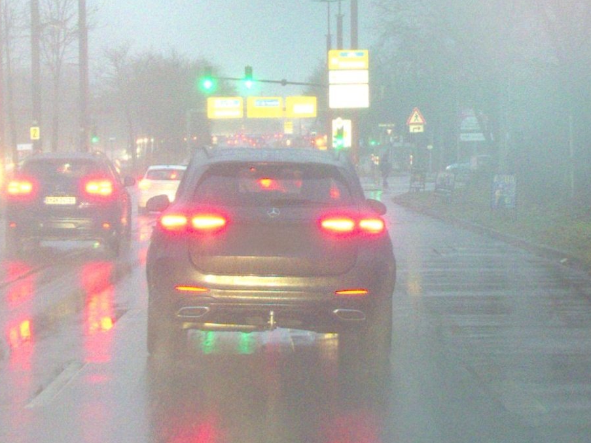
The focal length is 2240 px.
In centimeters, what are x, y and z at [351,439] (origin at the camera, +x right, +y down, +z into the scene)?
(39, 154, 1597)

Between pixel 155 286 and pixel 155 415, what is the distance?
904 mm

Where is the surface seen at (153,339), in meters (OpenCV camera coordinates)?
(-1.01, 0.83, 15.91)

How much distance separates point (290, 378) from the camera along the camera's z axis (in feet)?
52.5

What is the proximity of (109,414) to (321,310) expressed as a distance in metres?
1.67

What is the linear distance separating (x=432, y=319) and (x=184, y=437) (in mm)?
1945

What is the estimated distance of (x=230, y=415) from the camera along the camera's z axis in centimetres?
1591

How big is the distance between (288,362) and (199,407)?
2.33 ft

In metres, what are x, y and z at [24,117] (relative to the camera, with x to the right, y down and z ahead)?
(-9.33, -3.56, 77.11)

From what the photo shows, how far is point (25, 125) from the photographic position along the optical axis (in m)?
77.2

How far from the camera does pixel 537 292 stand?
16017mm

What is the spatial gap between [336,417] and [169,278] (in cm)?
153

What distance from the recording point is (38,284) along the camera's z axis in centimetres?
1590

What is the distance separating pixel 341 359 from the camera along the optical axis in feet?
52.2

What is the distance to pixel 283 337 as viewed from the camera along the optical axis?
52.5ft

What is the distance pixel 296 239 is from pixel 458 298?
122cm

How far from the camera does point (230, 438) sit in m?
16.0

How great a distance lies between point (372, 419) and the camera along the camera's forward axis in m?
16.0
